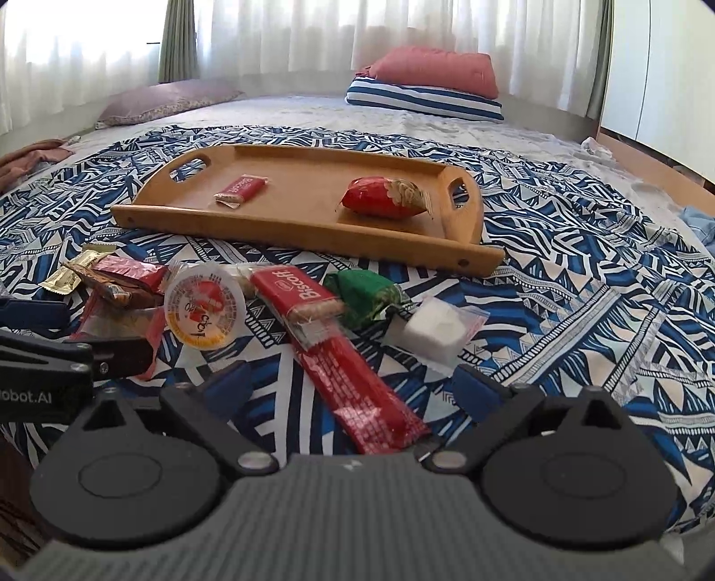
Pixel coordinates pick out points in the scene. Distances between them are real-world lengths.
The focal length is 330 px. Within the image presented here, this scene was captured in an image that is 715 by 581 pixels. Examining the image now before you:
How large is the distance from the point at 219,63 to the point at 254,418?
196.1 cm

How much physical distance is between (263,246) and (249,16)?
1776 mm

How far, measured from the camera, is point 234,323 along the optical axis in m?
0.177

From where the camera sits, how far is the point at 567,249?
1.005 ft

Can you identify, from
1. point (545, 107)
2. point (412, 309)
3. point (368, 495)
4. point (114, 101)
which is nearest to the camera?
point (368, 495)

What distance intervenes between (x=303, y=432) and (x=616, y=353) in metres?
0.210

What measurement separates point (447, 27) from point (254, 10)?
0.999 meters

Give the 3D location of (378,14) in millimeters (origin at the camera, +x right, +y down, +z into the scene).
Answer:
(122, -1327, 1241)

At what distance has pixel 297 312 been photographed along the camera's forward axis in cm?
16.7

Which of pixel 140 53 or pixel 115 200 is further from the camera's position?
pixel 140 53

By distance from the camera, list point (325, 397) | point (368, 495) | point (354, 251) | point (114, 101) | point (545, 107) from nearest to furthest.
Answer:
1. point (368, 495)
2. point (325, 397)
3. point (354, 251)
4. point (114, 101)
5. point (545, 107)

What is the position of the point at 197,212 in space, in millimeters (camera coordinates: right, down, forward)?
(-136, -63, 264)

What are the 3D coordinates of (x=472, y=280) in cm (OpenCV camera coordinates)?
(9.2, -0.3, 24.8)

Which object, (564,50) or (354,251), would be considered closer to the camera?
(354,251)

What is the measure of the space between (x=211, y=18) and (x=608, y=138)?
6.922 ft

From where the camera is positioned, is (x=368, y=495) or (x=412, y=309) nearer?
(x=368, y=495)

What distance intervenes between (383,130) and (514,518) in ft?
2.680

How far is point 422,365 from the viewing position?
173mm

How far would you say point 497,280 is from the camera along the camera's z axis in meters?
0.249

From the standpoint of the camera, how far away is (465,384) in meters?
0.114

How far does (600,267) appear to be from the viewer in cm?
28.0

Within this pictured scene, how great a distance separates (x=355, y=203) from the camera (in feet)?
0.960

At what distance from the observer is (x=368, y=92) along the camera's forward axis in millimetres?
1165
